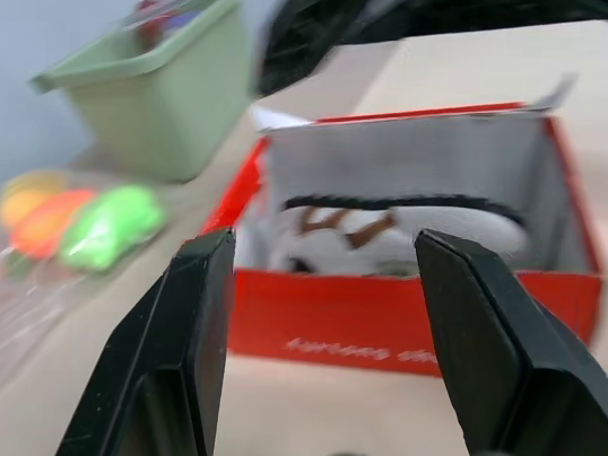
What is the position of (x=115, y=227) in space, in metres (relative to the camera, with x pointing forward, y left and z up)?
(0.386, 0.167, 0.000)

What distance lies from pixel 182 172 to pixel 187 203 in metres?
0.046

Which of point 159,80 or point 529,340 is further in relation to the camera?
point 159,80

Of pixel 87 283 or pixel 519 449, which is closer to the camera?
pixel 519 449

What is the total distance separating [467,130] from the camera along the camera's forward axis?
288 mm

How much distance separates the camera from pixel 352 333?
0.240m

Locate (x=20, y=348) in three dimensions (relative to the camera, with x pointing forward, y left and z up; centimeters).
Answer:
(33.1, 21.8, -9.3)

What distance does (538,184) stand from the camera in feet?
0.899

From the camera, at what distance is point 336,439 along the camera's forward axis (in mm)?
229

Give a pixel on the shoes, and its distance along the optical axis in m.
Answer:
(392, 234), 0.265 m

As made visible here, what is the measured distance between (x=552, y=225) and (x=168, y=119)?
351 mm

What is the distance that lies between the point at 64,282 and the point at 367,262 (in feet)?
0.876

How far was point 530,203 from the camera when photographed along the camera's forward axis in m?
0.288

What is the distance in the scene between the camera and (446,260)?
85 mm

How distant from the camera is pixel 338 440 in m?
0.229

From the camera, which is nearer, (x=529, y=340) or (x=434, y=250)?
(x=529, y=340)

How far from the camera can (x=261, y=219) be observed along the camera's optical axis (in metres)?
0.313

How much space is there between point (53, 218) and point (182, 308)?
1.388 feet
